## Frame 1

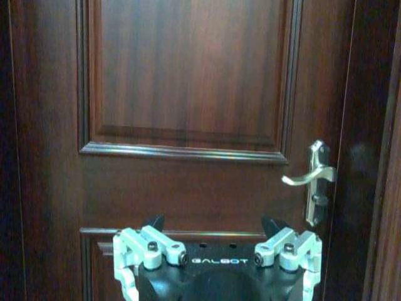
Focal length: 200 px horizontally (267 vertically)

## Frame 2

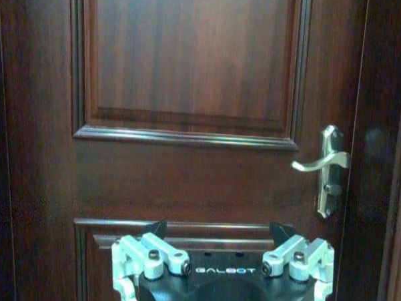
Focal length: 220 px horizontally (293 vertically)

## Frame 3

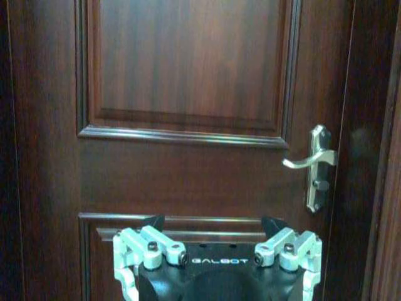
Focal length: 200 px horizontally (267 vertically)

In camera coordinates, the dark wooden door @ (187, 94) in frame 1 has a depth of 38.8 centimeters.
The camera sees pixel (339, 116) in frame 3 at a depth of 42.1 centimeters.
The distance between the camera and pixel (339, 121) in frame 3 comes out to 42.2 centimeters.
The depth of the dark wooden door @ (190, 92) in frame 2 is 39.0 centimeters.
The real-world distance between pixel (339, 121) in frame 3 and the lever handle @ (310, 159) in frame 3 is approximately 9.8 centimeters.
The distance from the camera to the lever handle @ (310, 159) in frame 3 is 39.8 centimeters.
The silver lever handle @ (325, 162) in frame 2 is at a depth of 38.8 centimeters.
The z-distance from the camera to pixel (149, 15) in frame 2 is 36.9 centimeters.
